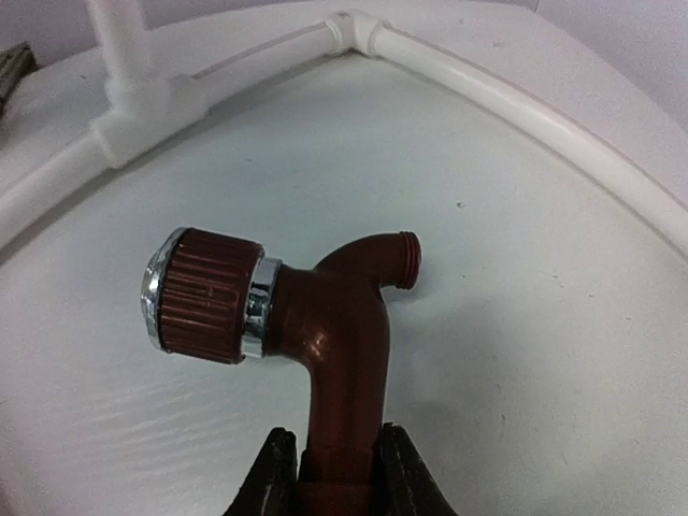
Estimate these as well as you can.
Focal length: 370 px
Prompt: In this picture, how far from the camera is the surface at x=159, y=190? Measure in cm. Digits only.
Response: 19.4

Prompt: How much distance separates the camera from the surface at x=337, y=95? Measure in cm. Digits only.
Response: 25.4

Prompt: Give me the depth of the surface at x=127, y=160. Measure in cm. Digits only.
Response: 19.1

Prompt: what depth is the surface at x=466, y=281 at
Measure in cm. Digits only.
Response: 16.9

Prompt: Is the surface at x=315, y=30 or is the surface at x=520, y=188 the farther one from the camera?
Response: surface at x=315, y=30

